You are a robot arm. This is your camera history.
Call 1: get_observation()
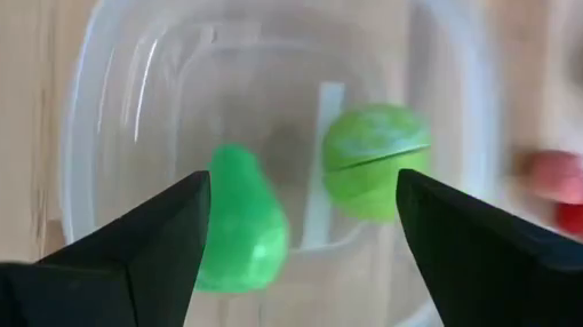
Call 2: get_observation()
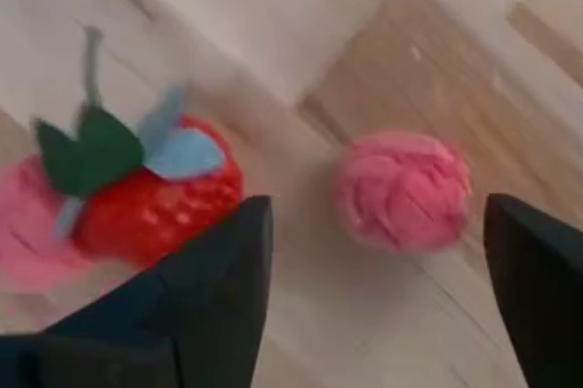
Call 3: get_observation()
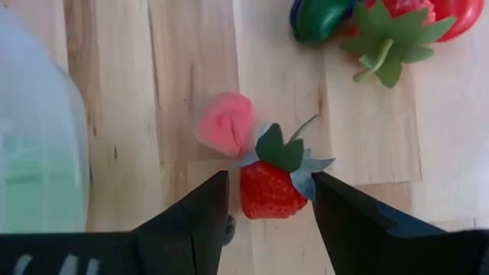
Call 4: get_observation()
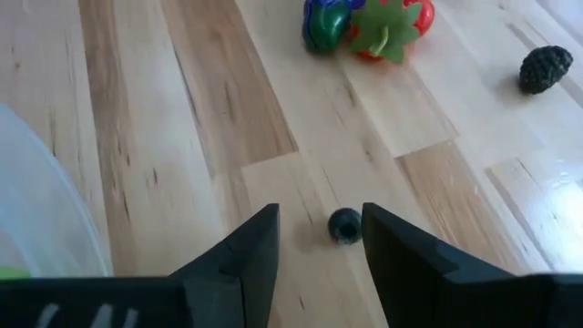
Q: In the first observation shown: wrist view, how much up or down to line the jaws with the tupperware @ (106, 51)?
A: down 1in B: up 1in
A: B
